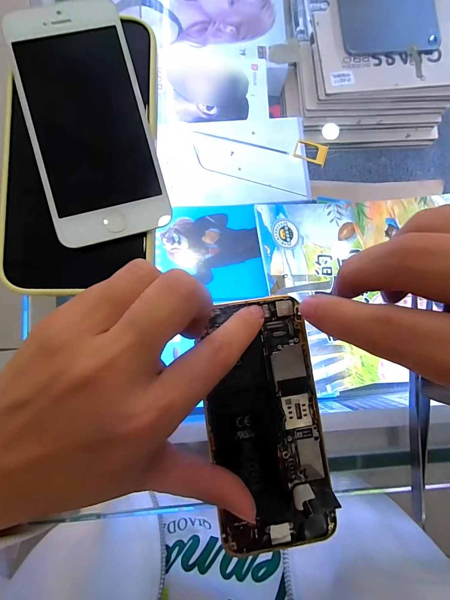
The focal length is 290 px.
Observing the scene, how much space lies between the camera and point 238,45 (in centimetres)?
42.0

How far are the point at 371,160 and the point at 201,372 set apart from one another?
505mm

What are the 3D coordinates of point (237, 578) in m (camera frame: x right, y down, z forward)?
(0.008, 0.180, 0.186)

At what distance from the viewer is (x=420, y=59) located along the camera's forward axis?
1.287 feet

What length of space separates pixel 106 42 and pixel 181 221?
15.5cm

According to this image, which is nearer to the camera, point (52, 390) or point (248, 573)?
point (52, 390)

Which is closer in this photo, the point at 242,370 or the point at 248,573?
the point at 242,370

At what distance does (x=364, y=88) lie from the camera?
38.9 cm

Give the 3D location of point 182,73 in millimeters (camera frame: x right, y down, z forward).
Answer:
(-56, -303, 392)

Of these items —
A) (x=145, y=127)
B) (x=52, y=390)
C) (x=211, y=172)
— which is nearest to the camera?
(x=52, y=390)

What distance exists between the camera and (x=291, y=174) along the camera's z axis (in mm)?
331

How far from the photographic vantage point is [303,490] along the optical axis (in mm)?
146

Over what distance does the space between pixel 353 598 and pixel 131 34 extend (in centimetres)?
33.2

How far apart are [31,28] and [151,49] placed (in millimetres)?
57

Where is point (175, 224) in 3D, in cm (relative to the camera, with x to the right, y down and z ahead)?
(-5.0, -7.6, 29.4)

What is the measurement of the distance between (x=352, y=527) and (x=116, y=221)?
24.5 centimetres

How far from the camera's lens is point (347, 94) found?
394 millimetres

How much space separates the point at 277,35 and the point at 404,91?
199 mm

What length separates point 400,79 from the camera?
0.388 metres

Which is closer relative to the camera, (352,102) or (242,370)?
(242,370)

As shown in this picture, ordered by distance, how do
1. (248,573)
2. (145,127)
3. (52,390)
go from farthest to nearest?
(248,573)
(145,127)
(52,390)

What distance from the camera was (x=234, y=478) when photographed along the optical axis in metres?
0.130

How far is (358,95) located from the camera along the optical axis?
0.396 m
